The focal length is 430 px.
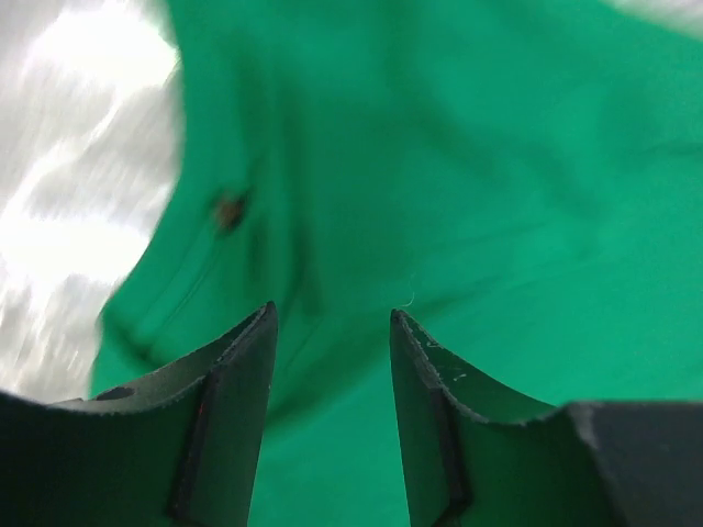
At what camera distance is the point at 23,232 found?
0.157 metres

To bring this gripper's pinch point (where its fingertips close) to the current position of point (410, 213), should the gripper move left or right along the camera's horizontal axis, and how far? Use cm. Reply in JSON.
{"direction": "right", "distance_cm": 3.3}

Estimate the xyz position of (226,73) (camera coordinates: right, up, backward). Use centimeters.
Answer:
(-4.5, 7.0, -15.5)

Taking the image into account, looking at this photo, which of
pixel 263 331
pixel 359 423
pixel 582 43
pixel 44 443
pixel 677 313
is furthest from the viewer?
pixel 677 313

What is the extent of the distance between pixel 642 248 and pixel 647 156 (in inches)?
2.09

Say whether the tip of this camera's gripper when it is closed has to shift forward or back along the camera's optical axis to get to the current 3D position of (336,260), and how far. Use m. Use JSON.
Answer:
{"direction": "forward", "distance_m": 0.043}

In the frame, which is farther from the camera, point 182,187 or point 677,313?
point 677,313

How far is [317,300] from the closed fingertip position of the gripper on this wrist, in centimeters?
4.9

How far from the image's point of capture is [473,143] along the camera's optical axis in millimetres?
191

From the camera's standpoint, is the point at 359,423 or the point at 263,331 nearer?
the point at 263,331

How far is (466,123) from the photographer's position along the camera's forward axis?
187mm

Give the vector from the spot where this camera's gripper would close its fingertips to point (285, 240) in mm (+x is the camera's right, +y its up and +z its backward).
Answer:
(-22, 29, -35)

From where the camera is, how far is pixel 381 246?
197mm

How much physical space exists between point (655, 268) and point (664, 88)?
10.1 centimetres

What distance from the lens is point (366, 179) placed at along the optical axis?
0.605 feet

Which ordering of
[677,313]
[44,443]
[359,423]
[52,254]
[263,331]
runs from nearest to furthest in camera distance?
1. [44,443]
2. [263,331]
3. [52,254]
4. [359,423]
5. [677,313]

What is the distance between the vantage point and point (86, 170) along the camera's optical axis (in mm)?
156

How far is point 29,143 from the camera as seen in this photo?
14.8 centimetres

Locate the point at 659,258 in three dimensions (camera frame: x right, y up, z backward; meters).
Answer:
(0.180, 0.005, -0.247)

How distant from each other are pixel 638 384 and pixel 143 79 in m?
0.330

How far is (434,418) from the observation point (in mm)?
72

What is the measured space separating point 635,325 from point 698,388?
0.098 metres

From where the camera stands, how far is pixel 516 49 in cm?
18.2

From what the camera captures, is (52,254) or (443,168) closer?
(52,254)

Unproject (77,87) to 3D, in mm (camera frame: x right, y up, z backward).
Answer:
(-94, 62, -146)

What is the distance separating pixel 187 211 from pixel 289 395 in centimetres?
10.1

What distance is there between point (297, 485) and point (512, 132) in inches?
8.30
